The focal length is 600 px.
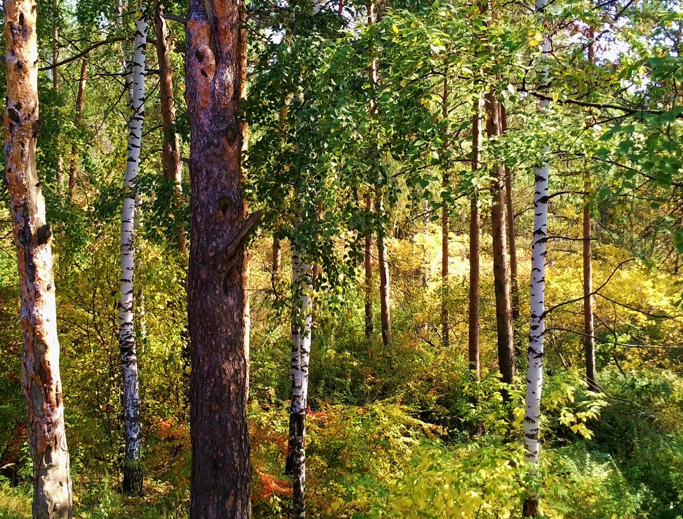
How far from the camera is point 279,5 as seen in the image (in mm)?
6822

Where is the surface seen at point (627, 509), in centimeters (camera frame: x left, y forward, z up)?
(-356, 802, -311)

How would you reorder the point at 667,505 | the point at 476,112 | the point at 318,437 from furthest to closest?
the point at 667,505
the point at 318,437
the point at 476,112

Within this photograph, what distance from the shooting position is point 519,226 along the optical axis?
2526 cm

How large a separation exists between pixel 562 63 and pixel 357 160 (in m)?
1.86

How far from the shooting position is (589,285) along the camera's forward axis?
1369 cm

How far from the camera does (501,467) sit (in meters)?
6.16

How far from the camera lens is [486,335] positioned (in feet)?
53.6

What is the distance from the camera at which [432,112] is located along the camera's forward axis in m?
5.75

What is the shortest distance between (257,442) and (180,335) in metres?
2.03

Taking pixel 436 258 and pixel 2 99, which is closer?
pixel 2 99

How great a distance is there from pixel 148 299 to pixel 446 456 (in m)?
4.78

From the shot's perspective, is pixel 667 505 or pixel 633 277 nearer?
pixel 667 505

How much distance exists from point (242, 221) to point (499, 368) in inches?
316

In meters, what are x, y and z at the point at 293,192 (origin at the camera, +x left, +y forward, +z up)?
(0.56, 6.88, 0.78)

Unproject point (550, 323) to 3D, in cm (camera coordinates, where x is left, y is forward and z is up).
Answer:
(-546, 1627, -164)

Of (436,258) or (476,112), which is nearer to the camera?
(476,112)

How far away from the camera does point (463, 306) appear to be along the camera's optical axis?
16105 millimetres

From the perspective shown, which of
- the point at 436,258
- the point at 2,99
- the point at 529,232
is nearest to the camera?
the point at 2,99

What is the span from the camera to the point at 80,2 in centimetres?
772

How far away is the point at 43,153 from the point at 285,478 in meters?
5.26

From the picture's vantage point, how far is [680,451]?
11887mm

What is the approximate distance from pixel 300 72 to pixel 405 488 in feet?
15.1
